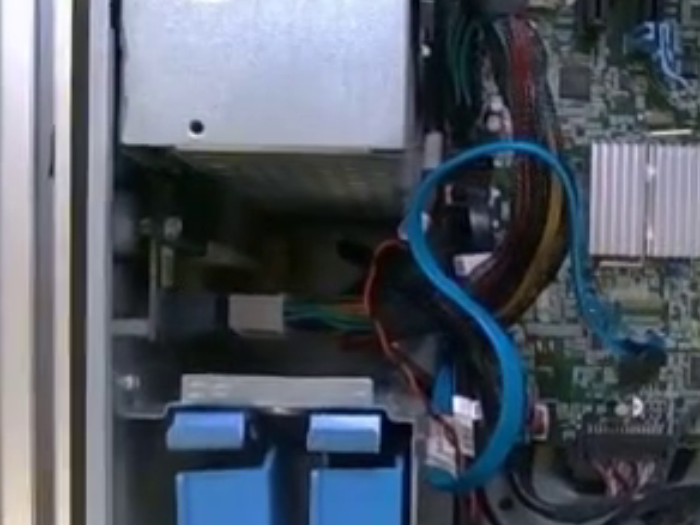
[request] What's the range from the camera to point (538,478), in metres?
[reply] 0.349 m
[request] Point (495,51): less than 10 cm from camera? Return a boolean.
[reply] False
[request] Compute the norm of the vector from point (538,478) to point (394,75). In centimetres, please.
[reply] 19.4 cm
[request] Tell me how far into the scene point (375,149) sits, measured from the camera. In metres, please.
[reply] 0.212 m
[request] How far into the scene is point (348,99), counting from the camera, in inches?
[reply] 8.3 in
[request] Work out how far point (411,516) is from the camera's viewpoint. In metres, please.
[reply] 0.213 m
